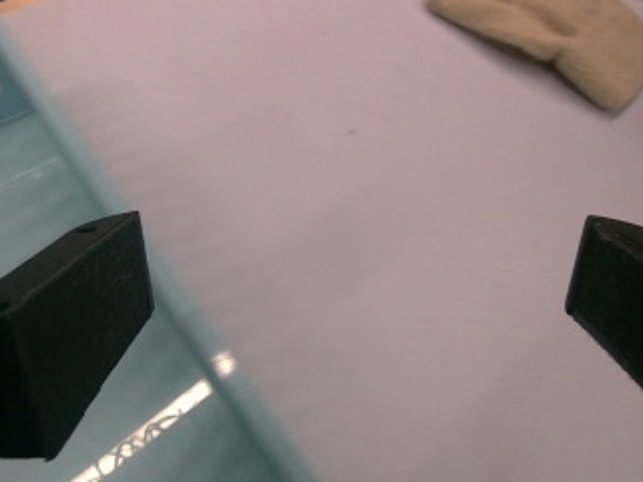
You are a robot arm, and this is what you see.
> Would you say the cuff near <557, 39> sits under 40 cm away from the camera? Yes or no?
Yes.
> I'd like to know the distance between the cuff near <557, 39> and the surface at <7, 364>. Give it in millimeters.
329 mm.
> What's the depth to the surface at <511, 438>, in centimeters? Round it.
19 cm.
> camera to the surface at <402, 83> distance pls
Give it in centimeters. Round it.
29 cm.
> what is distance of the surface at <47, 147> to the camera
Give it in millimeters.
237 mm.
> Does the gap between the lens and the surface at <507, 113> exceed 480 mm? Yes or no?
No.
